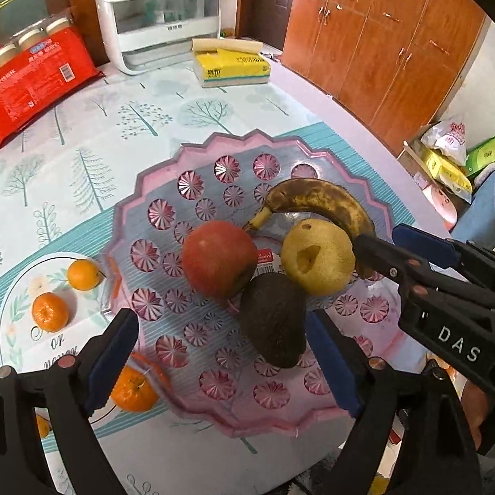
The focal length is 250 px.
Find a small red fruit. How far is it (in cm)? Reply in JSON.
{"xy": [219, 256], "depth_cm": 18.6}
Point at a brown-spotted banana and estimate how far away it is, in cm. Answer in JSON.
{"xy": [325, 199], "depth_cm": 21.4}
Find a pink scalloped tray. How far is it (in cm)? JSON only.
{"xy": [221, 382], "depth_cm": 16.4}
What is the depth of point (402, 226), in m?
0.143
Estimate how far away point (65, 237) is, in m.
0.254
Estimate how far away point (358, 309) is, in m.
0.198
